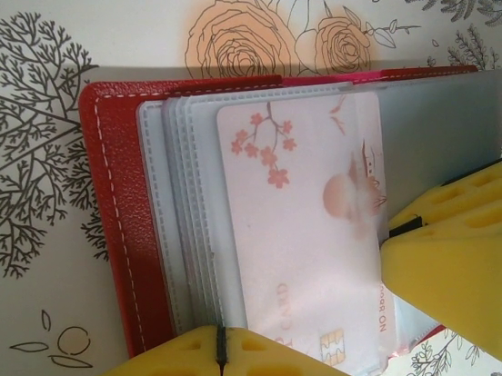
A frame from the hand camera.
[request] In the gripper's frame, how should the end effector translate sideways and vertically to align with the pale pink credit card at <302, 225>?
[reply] Right 2.2 cm, then up 2.7 cm.
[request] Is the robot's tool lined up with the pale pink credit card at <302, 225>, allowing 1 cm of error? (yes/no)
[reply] No.
